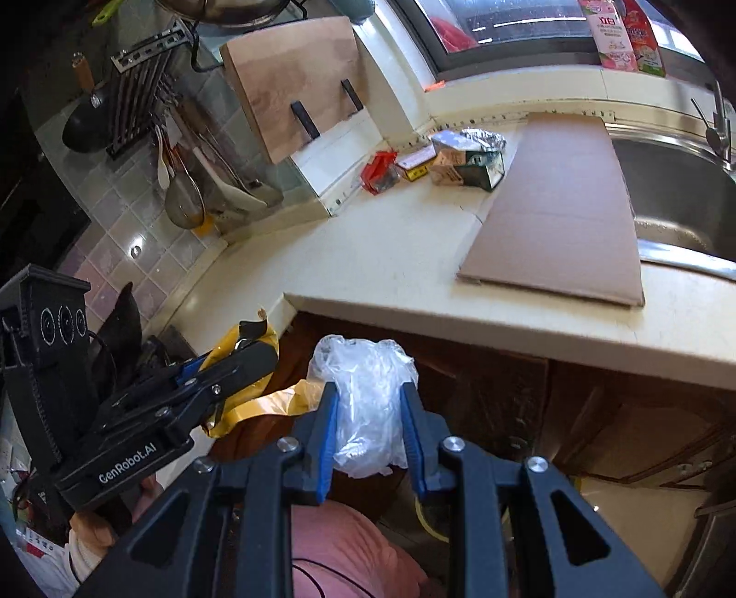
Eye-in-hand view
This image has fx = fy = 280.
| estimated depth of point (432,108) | 54.0 centimeters |
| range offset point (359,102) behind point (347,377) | 32.9 centimeters |
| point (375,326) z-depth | 34.1 centimeters |
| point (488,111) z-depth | 47.1 centimeters |
